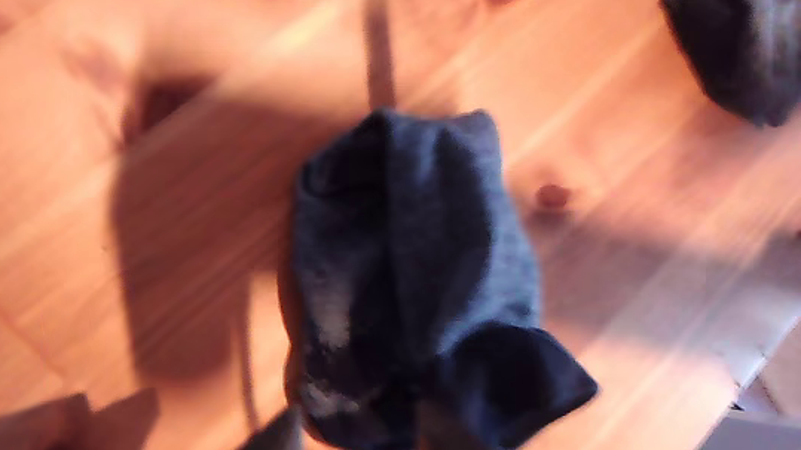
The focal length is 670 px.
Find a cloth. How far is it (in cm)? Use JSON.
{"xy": [416, 269], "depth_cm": 23.2}
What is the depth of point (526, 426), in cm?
23.0
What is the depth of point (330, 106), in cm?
25.1
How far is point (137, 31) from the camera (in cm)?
22.3
